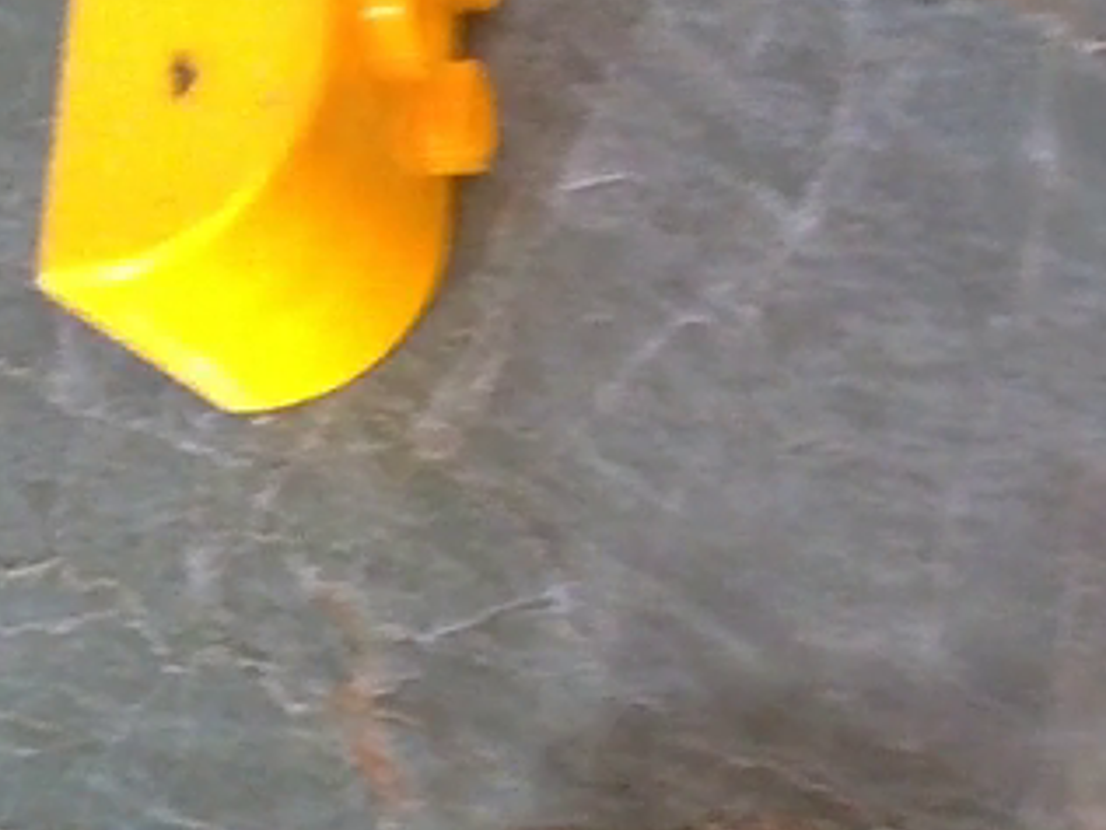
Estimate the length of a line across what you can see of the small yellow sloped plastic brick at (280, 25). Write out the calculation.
Physical span ≈ 2.7 cm
Endpoints: (70, 0), (452, 47)
Span in the image = sqrt((452 - 70)^2 + (47 - 0)^2) = 385 px
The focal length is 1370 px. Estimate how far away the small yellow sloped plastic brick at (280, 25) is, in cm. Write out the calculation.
Depth = focal length * physical span / span in the image = 1370 * 2.7 / 385 = 9.6 cm
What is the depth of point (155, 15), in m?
0.10
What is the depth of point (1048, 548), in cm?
11.5
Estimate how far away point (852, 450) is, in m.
0.12
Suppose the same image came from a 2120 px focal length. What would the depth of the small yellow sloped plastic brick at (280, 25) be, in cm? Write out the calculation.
Depth = focal length * physical span / span in the image = 2120 * 2.7 / 385 = 14.9 cm
